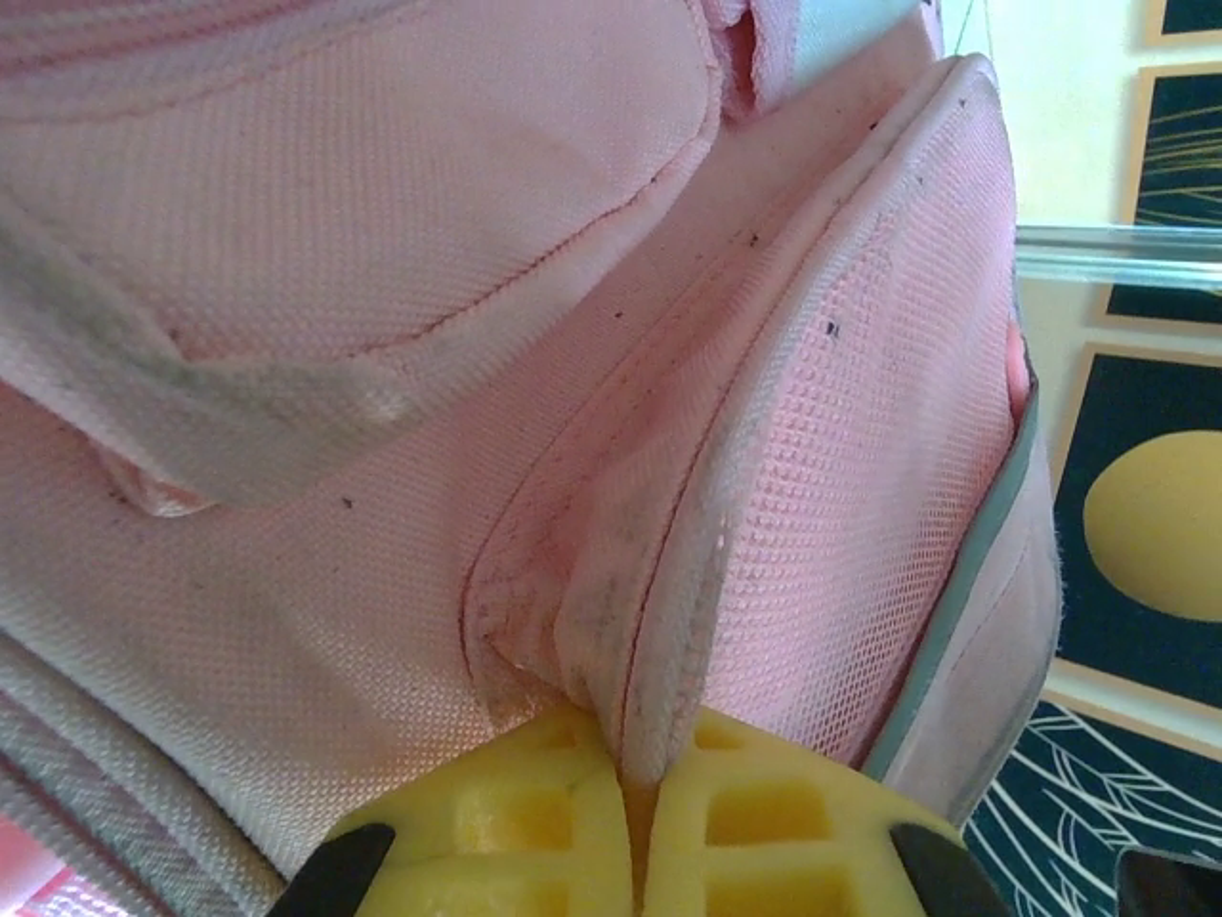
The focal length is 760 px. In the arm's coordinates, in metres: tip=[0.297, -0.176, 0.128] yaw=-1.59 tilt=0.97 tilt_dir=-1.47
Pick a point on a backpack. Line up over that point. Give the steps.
Backpack: pixel (461, 488)
Going straight down, the gripper lands at: (515, 689)
Gap right in the picture ≈ 0.007 m, ignoring height (the point only appears left of the landing spot because of the viewpoint)
Gap up in the picture ≈ 0.024 m
Picture right, in the arm's axes = (cos(yaw), sin(yaw)) = (cos(-1.59), sin(-1.59)) = (-0.019, -1.000)
Picture up, in the arm's axes = (-sin(yaw), cos(yaw)) = (1.000, -0.019)
Move = gap right * picture right + gap up * picture up = 0.007 * (-0.019, -1.000) + 0.024 * (1.000, -0.019) = (0.024, -0.007) m
New position = tip + move = (0.297, -0.176) + (0.024, -0.007) = (0.321, -0.183) m
Distance to move = sqrt(0.024^2 + (-0.007)^2) = 0.025 m
Lined up before moving (within 0.02 m)? 0.025 >= 0.02, so no
